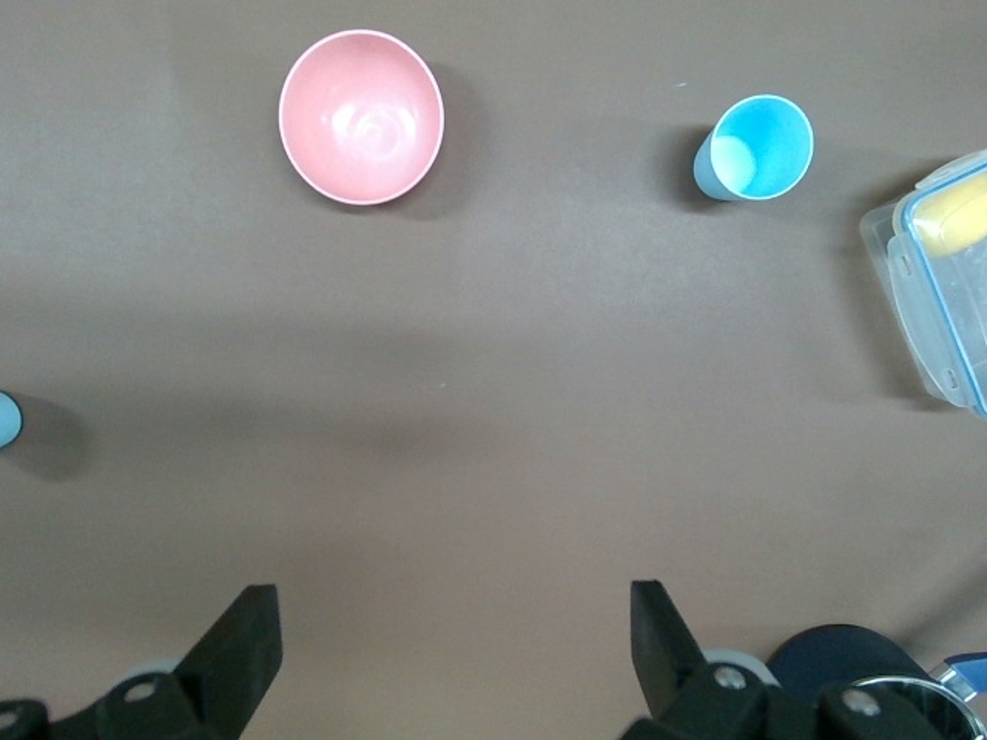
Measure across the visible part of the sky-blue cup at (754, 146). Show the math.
True span ≈ 8.0 cm
Edges: (754, 97), (754, 199)
Apparent span = 199 - 97 = 102 px
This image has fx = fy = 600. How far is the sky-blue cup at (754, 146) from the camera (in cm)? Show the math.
Distance from the camera = focal length · true span / apparent span = 600 · 8.0 / 102 = 47.1 cm
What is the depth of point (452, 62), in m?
0.52
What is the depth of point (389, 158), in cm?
51.7
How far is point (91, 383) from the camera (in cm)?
57.2
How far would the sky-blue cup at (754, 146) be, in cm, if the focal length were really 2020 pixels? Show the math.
Distance from the camera = focal length · true span / apparent span = 2020 · 8.0 / 102 = 158.4 cm
